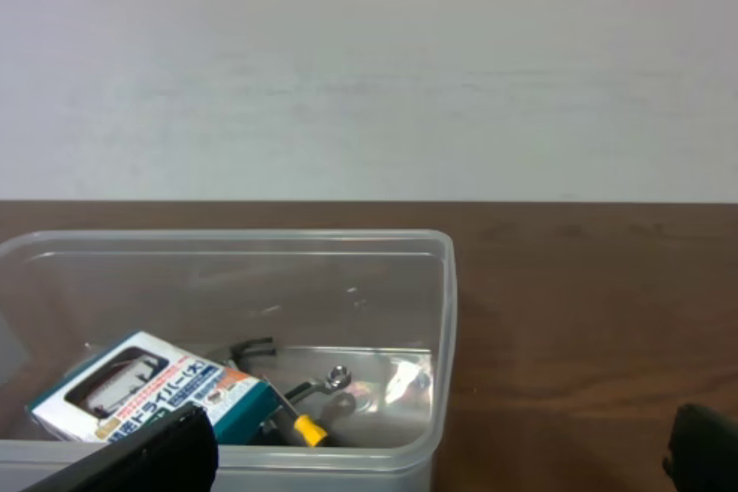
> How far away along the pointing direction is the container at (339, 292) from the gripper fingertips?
24.8 centimeters or so.
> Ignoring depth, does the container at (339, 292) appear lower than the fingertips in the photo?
No.
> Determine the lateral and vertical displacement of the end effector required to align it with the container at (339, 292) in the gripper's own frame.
The gripper should go 7.1 centimeters left and 9.5 centimeters down.
